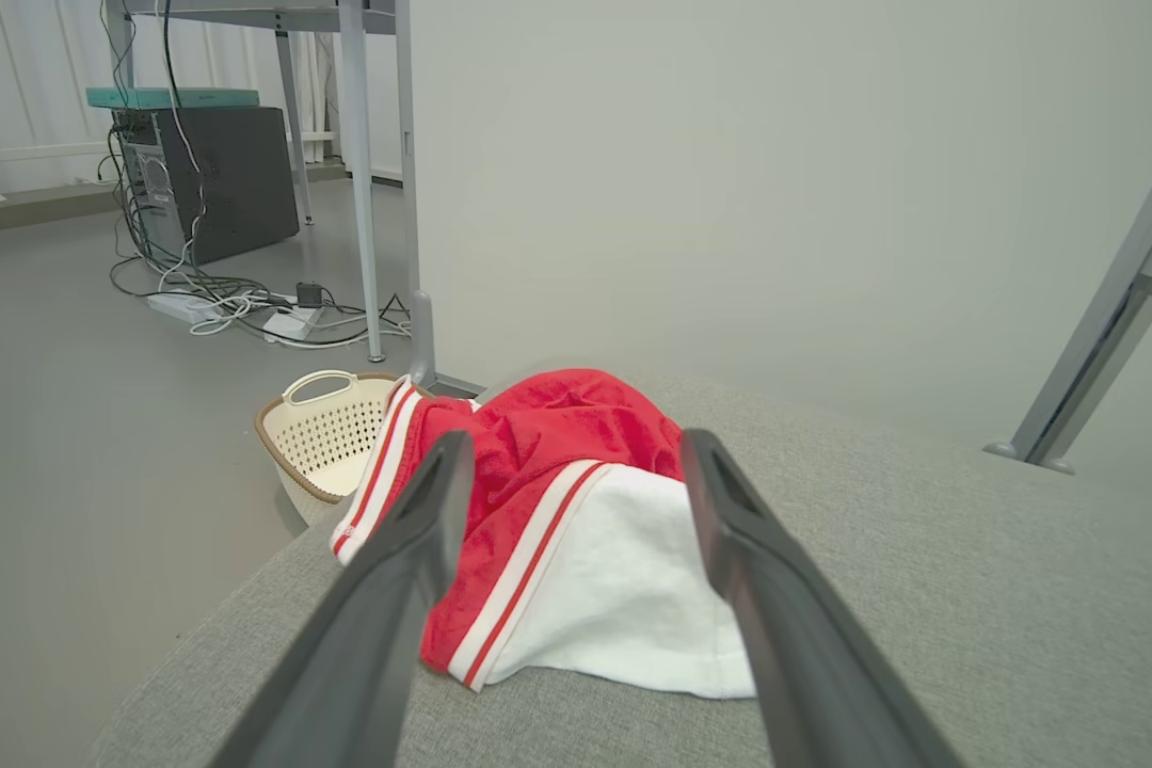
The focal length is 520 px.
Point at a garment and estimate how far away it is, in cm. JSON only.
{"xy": [581, 595], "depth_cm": 21.2}
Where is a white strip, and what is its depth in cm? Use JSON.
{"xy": [520, 561], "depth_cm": 21.5}
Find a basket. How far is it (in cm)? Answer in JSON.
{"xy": [316, 430], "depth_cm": 81.9}
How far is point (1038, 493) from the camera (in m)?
0.37
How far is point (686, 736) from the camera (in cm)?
20.0
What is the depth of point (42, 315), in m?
1.21
